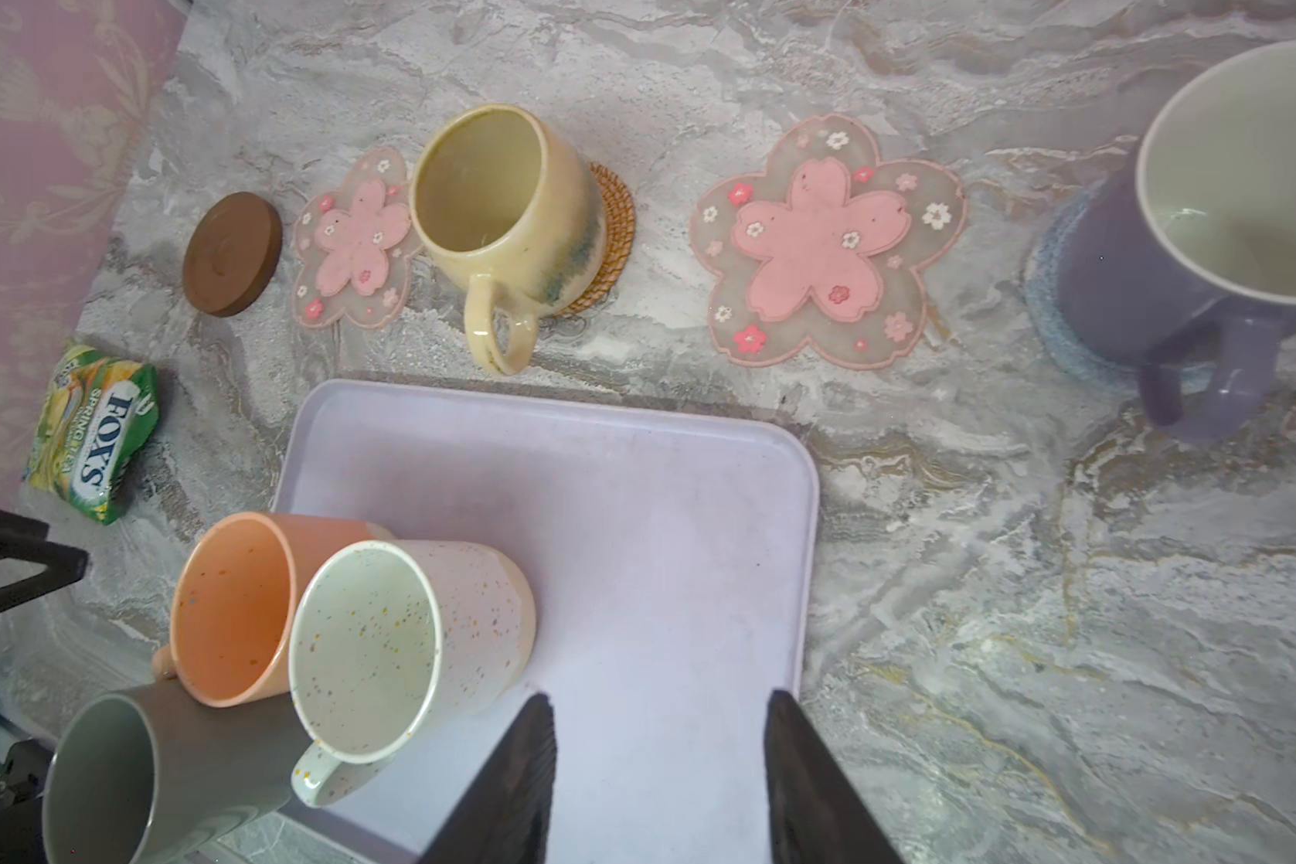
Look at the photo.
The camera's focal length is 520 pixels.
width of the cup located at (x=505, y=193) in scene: 0.10 metres.
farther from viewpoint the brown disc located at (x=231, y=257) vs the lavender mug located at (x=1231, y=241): The brown disc.
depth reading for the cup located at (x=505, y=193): 0.32 metres.
